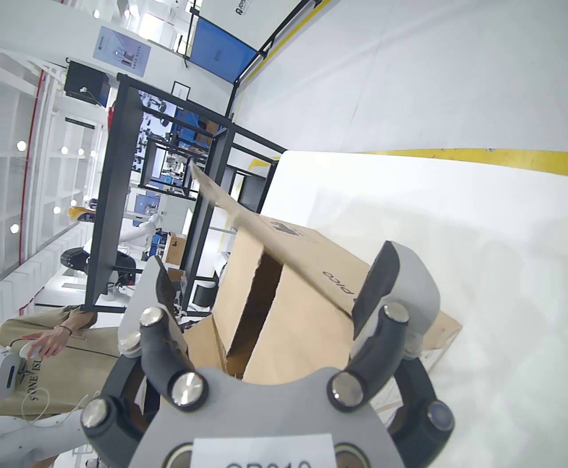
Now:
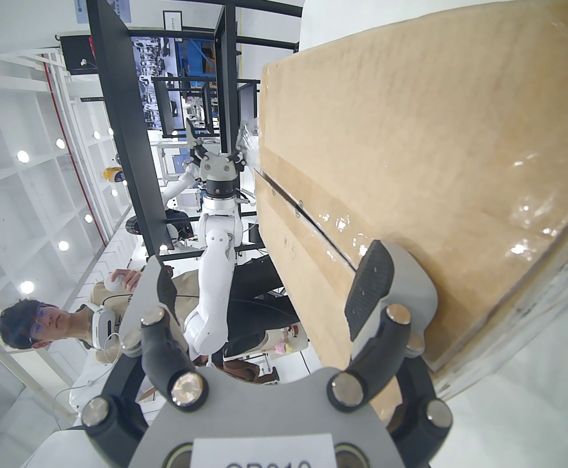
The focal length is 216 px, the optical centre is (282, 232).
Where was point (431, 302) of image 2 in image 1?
moved
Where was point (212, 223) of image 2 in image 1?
hidden
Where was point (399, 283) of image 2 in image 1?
moved
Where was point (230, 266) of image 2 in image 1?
hidden
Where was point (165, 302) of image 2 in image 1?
on the gripper
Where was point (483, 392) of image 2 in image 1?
out of view
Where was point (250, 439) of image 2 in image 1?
on the gripper
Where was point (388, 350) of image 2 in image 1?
on the gripper
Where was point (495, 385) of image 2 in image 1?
out of view
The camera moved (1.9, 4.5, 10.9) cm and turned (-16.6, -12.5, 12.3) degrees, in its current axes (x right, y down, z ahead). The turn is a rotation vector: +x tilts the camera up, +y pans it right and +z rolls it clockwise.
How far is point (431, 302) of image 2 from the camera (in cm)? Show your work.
Same point in image 1: it moved, so can't triangulate
Depth: about 7.6 cm
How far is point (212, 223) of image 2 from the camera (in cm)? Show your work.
Same point in image 1: hidden, so can't triangulate
Depth: about 47.8 cm
